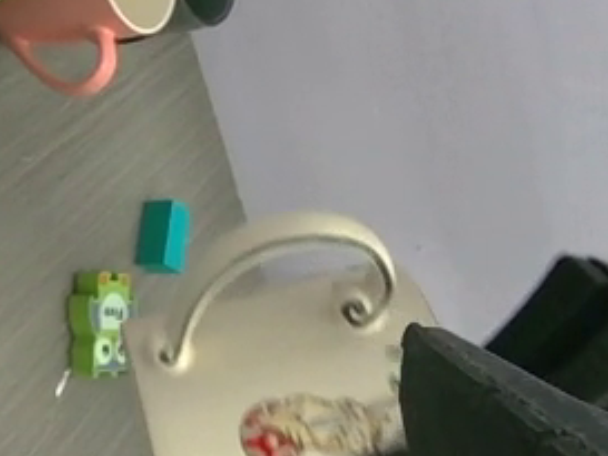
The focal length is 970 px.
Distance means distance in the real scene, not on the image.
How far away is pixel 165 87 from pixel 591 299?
46.4cm

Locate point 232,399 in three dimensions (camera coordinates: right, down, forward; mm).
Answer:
(-26, 59, 334)

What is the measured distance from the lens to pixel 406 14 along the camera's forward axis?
767mm

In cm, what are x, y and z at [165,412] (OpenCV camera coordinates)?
(-4.9, 6.4, 33.2)

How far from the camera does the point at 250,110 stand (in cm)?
85.0

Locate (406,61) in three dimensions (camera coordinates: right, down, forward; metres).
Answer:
(0.077, -0.132, 0.785)

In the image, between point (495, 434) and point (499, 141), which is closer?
point (495, 434)

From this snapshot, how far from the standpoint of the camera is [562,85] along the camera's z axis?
0.758 metres

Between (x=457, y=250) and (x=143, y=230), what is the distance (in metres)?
0.289

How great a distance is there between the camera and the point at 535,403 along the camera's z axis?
0.111 m

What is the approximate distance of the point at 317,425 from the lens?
337mm

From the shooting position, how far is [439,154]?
81.6 centimetres

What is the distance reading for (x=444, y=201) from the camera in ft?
2.747

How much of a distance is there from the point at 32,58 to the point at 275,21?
0.294 metres

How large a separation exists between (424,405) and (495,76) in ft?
2.158

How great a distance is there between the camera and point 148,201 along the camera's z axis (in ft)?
2.352

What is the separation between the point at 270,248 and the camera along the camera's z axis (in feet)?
1.061

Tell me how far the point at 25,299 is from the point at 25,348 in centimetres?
3.1

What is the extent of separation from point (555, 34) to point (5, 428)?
1.571 feet
